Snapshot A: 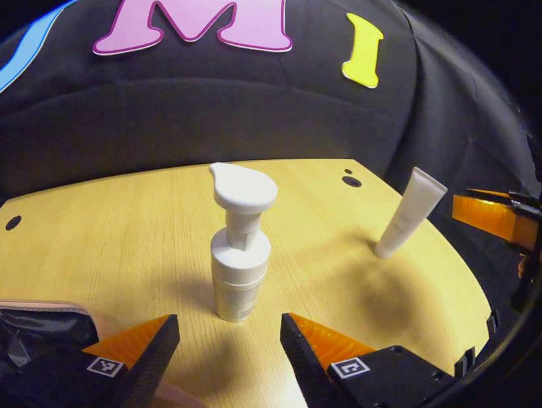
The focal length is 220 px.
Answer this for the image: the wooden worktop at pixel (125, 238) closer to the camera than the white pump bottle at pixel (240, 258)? nope
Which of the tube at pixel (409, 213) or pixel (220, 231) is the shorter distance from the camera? pixel (220, 231)
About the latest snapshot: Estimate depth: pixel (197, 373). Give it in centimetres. 14.8 cm
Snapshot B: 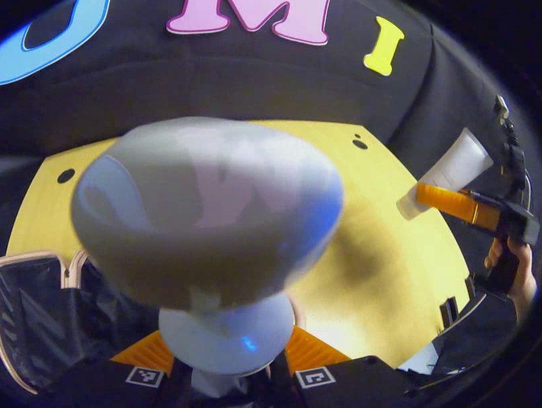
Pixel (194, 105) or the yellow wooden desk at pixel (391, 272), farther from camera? pixel (194, 105)
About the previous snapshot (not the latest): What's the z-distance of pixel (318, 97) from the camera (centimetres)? 45.0 cm
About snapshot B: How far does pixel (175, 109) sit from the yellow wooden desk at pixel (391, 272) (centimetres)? 62.8 cm
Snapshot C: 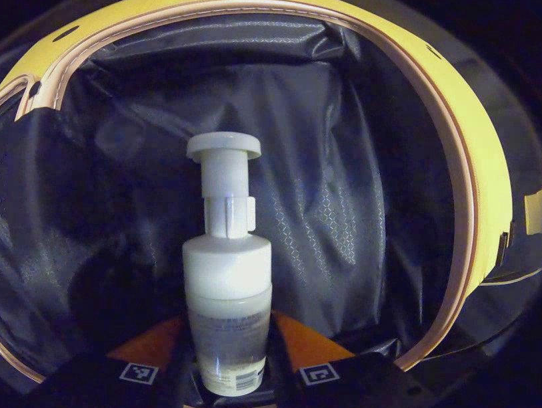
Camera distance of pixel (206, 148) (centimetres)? 8.8 cm
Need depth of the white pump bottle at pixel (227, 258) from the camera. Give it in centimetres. 8.2 cm
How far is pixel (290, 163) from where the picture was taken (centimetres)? 15.1 cm
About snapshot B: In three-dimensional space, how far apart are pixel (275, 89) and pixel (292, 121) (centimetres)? 16.7 cm
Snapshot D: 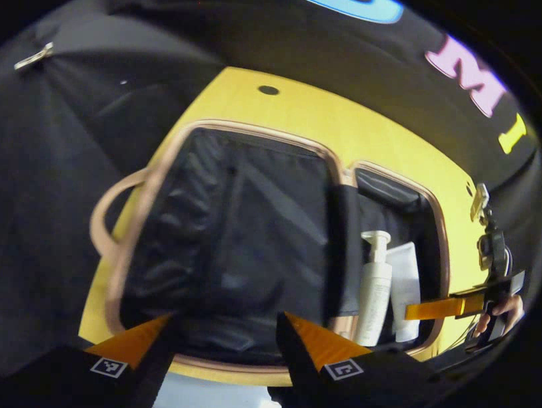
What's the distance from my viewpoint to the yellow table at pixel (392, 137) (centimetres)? 52.5 cm
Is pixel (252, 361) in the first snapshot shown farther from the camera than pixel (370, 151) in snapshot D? nope
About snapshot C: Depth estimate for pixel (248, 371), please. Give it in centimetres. 8.3 cm
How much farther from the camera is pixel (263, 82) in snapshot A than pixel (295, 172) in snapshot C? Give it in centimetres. 22.2 cm
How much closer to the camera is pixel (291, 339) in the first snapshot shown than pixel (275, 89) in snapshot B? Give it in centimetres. 37.2 cm
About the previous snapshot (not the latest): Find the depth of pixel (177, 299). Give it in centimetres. 11.9 cm
